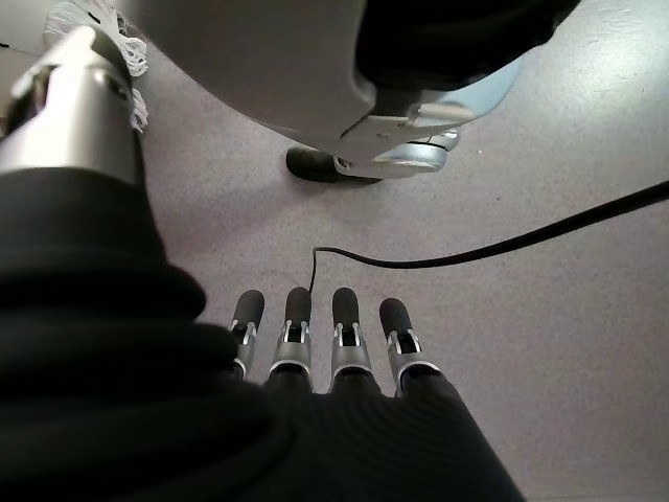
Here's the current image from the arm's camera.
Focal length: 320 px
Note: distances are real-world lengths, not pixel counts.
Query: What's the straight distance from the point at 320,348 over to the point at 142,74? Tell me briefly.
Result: Estimated: 628 millimetres.
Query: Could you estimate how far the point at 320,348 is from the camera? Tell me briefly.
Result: Maybe 691 millimetres.
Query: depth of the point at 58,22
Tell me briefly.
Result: Its depth is about 405 millimetres.
